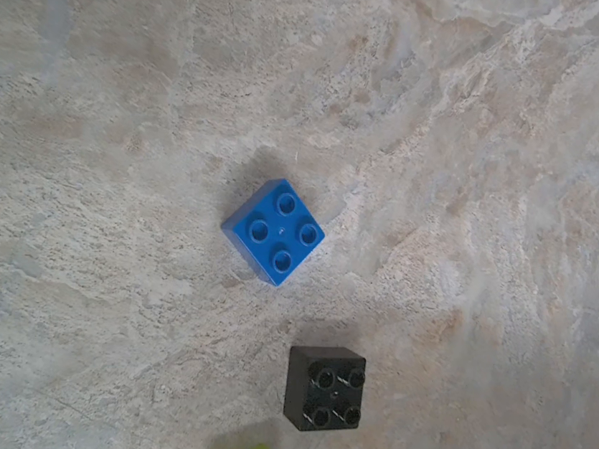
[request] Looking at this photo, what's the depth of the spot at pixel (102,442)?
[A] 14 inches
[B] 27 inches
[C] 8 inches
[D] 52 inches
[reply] [C] 8 inches
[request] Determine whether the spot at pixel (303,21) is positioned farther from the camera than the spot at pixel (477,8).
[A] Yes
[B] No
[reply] [B] No
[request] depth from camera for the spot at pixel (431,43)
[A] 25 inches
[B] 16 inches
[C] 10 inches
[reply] [C] 10 inches
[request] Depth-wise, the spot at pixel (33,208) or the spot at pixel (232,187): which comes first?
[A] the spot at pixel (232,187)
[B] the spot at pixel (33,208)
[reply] [B] the spot at pixel (33,208)
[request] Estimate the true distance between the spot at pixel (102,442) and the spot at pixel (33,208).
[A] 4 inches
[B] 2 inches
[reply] [A] 4 inches
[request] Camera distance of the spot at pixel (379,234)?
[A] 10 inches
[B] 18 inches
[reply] [A] 10 inches
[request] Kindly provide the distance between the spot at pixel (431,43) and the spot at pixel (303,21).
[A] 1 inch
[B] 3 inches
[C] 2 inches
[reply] [B] 3 inches
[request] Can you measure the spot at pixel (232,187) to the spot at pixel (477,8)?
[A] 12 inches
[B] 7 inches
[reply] [B] 7 inches
